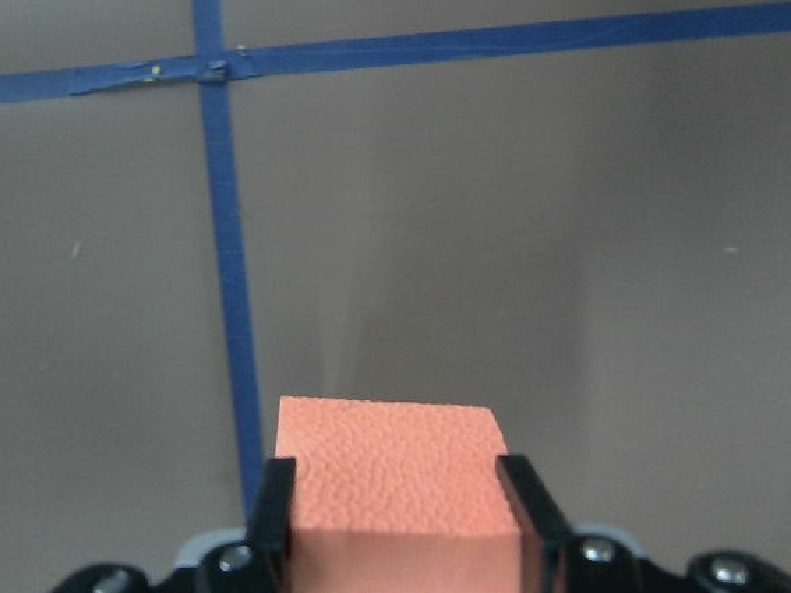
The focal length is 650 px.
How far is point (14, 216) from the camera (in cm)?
23.3
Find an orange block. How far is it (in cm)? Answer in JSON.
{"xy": [402, 509], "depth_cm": 13.5}
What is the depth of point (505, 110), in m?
0.23
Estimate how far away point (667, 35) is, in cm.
22.2
